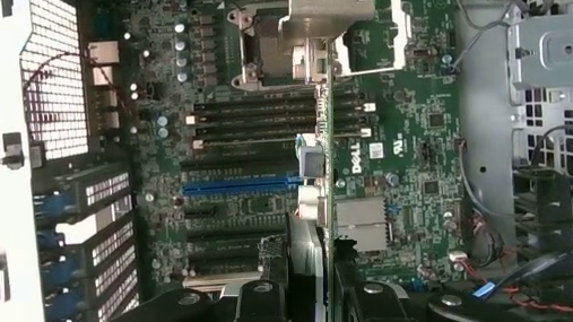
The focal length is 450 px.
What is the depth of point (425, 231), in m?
0.39
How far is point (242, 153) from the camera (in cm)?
38.0
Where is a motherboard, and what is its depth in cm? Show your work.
Pixel: (218, 115)
Opposite edges: (101, 122), (457, 109)
Size in the image = √((457 - 101)² + (122 - 109)²) = 356 px
True size ≈ 30.2 cm
Distance from the camera = focal length × true size / size in the image = 450 × 30.2 / 356 = 38.2 cm
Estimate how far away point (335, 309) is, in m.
0.13
